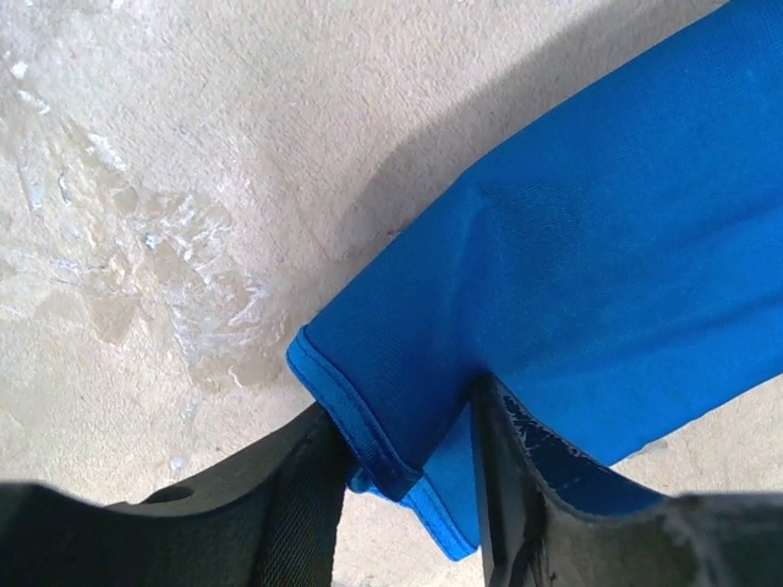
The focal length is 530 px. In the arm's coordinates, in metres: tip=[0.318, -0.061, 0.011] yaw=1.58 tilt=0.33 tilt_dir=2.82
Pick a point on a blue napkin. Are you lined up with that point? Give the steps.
Blue napkin: pixel (715, 213)
Where the gripper would land: (419, 387)
Gap right in the image ≈ 0.074 m
Gap up in the image ≈ 0.049 m
Image right, in the arm's axes = (cos(yaw), sin(yaw)) = (cos(1.58), sin(1.58)) = (-0.009, 1.000)
Image up, in the arm's axes = (-sin(yaw), cos(yaw)) = (-1.000, -0.009)
Move = gap right × image right + gap up × image up = 0.074 × (-0.009, 1.000) + 0.049 × (-1.000, -0.009) = (-0.050, 0.074) m
New position = tip + move = (0.318, -0.061) + (-0.050, 0.074) = (0.268, 0.013) m
Length of the move = √((-0.050)² + 0.074²) = 0.089 m
Lined up (within 0.02 m)? 0.089 ≥ 0.02, so no
